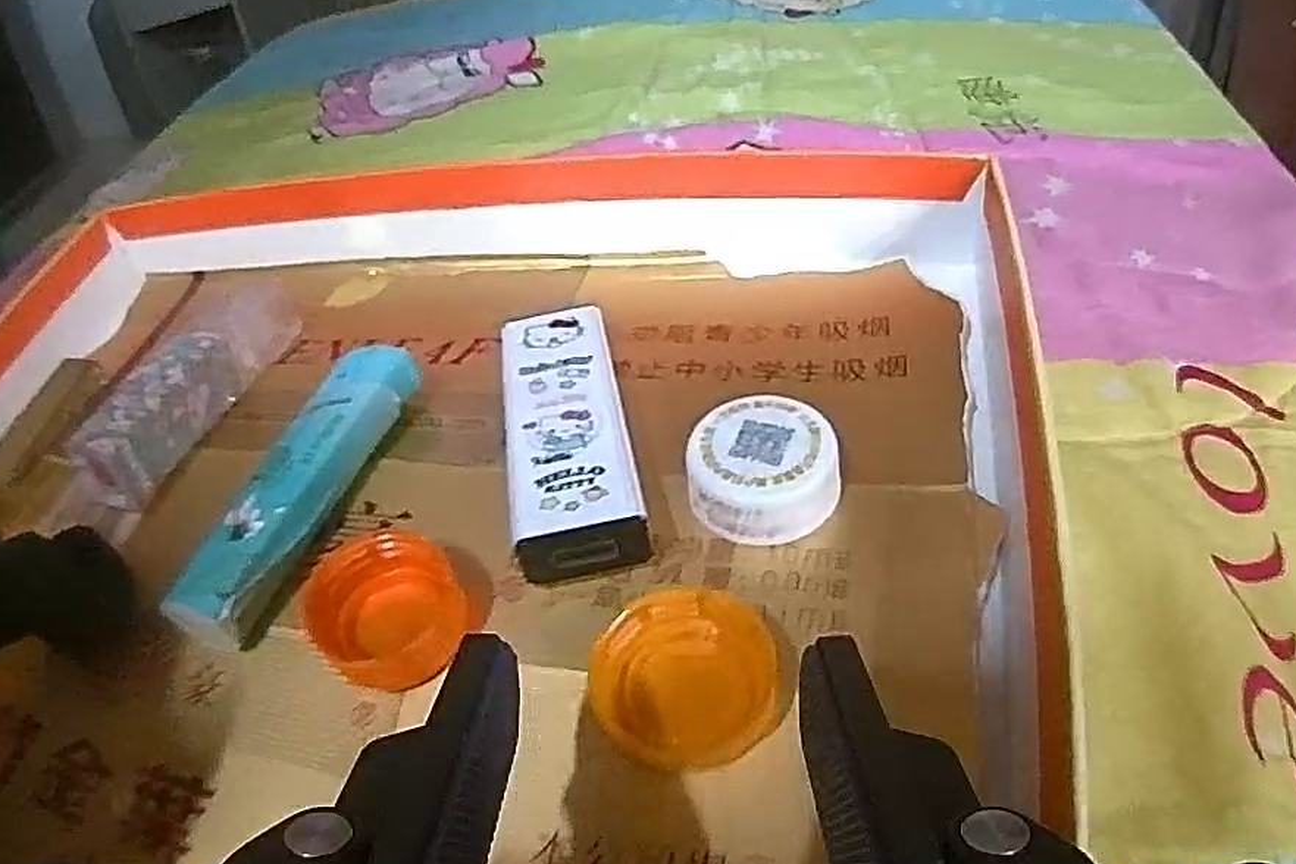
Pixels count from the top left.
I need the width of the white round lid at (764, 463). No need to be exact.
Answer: 3 cm
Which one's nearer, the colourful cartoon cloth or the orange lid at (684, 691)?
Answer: the orange lid
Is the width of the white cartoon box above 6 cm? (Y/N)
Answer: N
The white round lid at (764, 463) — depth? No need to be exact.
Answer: 17 cm
